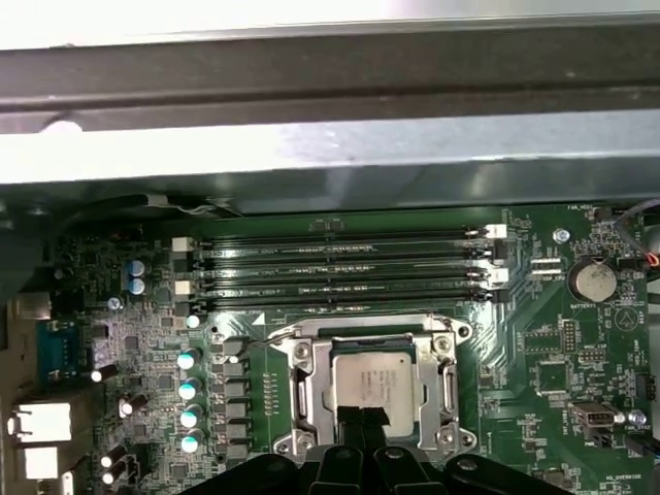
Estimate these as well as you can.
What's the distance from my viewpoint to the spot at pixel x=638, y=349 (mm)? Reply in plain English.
About 207 millimetres.
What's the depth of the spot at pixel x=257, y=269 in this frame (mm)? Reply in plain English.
It's 206 millimetres away.
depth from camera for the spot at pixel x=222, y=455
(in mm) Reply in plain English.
That's 207 millimetres.
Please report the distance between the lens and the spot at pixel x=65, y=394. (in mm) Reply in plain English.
Depth: 187 millimetres.
